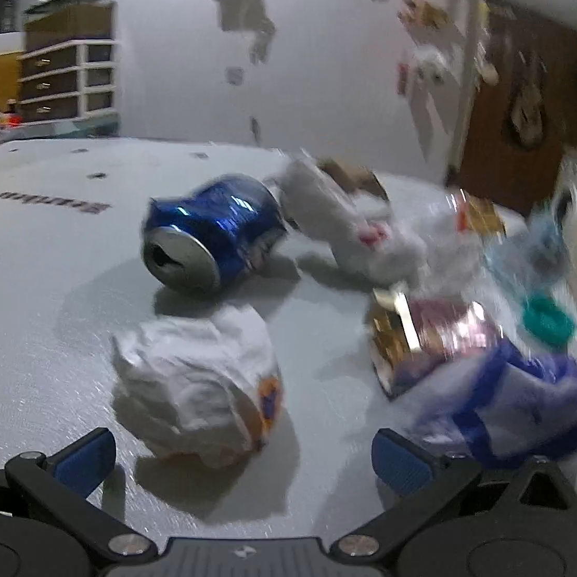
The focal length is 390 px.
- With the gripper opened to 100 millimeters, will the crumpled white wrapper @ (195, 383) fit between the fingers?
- yes
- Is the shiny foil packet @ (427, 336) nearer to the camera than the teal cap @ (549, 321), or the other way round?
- the shiny foil packet
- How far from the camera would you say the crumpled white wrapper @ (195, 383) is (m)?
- about 0.14 meters
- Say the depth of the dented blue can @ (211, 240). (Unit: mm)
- about 221 millimeters
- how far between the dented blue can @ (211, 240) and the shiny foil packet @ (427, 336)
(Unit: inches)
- about 5 inches
